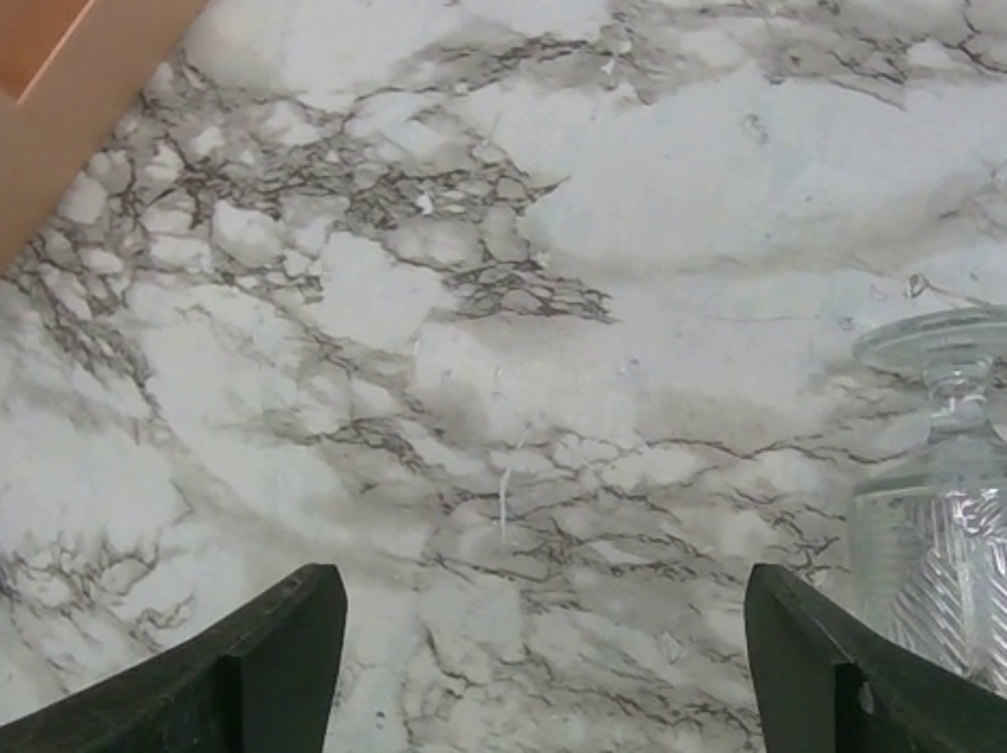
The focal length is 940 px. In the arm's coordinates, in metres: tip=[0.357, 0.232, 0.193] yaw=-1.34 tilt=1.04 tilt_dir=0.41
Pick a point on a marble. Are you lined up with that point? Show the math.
Marble: at (475, 252)
Spot straight below the gripper: (722, 587)
Offset right in the picture ≈ -0.090 m
Offset up in the picture ≈ 0.127 m
Picture right, in the arm's axes = (cos(yaw), sin(yaw)) = (cos(-1.34), sin(-1.34)) = (0.229, -0.973)
Picture up, in the arm's axes = (-sin(yaw), cos(yaw)) = (0.973, 0.229)
Move = offset right × picture right + offset up × picture up = -0.090 × (0.229, -0.973) + 0.127 × (0.973, 0.229) = (0.103, 0.117) m
New position = tip + move = (0.357, 0.232) + (0.103, 0.117) = (0.460, 0.349) m
Length of the move = √(0.103² + 0.117²) = 0.156 m
Lined up (within 0.02 m)? 0.156 ≥ 0.02, so no
